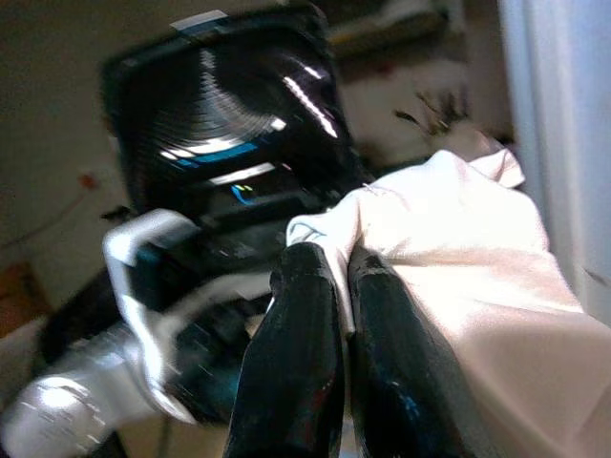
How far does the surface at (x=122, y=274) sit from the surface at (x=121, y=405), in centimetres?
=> Between the surface at (x=121, y=405) and the surface at (x=122, y=274), the distance is 11.4 cm.
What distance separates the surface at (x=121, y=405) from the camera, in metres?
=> The distance from the camera to the surface at (x=121, y=405) is 0.252 m.
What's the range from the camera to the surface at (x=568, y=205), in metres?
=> The surface at (x=568, y=205) is at a depth of 0.327 m.
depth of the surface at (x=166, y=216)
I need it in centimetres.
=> The camera sees the surface at (x=166, y=216) at a depth of 21.5 cm.
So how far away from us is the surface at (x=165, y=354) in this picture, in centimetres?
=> The estimated depth of the surface at (x=165, y=354) from the camera is 20.3 cm.
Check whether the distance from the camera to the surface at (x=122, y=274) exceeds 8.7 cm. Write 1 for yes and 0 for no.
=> 1
